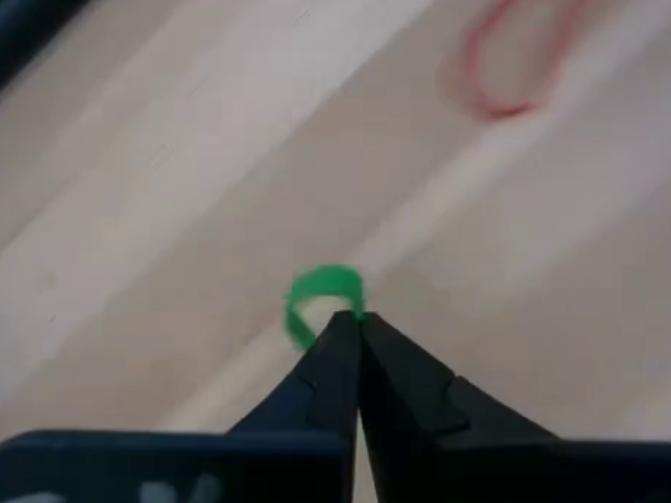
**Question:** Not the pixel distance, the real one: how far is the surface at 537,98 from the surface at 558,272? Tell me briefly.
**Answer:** The Euclidean distance from the surface at 537,98 to the surface at 558,272 measures 0.058 meters.

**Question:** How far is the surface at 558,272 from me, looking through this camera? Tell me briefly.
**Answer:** The estimated depth of the surface at 558,272 from the camera is 0.158 meters.

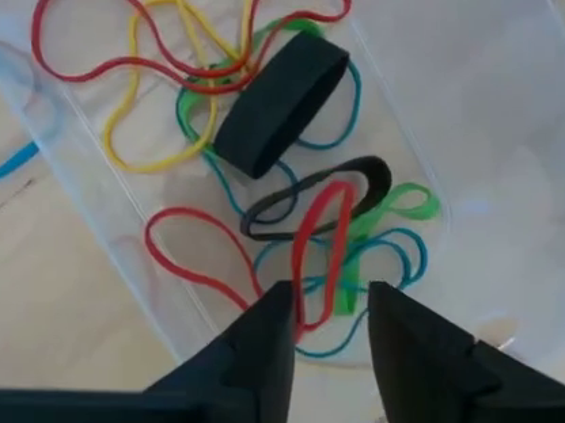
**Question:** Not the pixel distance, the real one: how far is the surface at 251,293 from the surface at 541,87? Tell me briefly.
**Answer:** The Euclidean distance from the surface at 251,293 to the surface at 541,87 measures 0.169 meters.

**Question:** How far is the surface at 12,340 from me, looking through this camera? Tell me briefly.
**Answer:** The estimated depth of the surface at 12,340 from the camera is 0.165 meters.

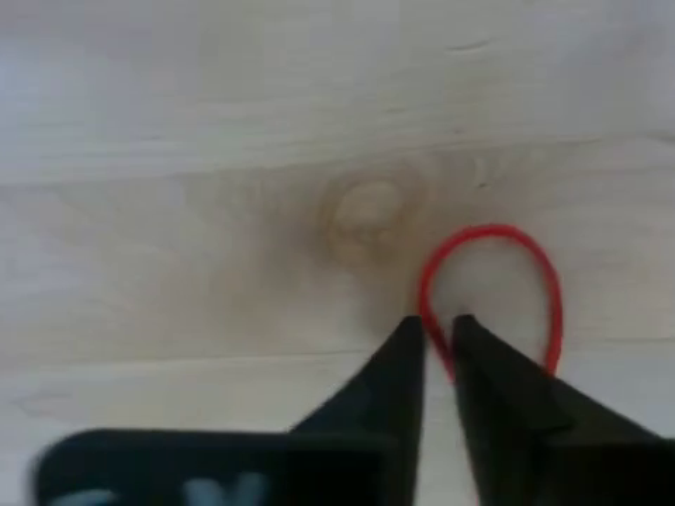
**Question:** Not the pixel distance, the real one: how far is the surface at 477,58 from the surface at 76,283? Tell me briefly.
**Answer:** The Euclidean distance from the surface at 477,58 to the surface at 76,283 measures 0.100 meters.

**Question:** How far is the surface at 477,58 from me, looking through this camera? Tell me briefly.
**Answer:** The estimated depth of the surface at 477,58 from the camera is 0.082 meters.

